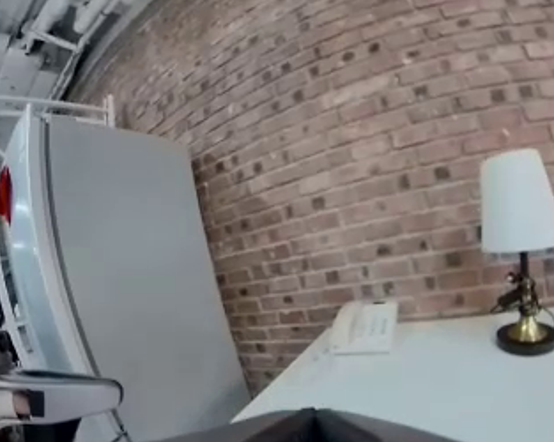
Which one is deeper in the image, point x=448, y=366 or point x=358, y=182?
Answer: Point x=358, y=182
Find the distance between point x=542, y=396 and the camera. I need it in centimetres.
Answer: 22.3 centimetres
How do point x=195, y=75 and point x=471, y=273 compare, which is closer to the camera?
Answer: Point x=471, y=273
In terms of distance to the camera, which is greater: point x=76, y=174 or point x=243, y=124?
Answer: Point x=243, y=124
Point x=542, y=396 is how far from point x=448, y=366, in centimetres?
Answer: 19.0 centimetres
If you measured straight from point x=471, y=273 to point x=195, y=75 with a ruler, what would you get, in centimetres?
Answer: 123.8 centimetres
